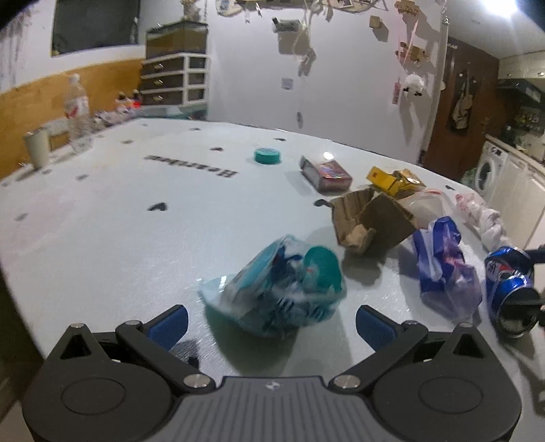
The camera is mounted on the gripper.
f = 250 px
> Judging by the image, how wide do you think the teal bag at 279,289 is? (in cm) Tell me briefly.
Around 7 centimeters, I'd say.
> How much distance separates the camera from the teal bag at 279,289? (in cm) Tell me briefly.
I'd estimate 14 centimeters.
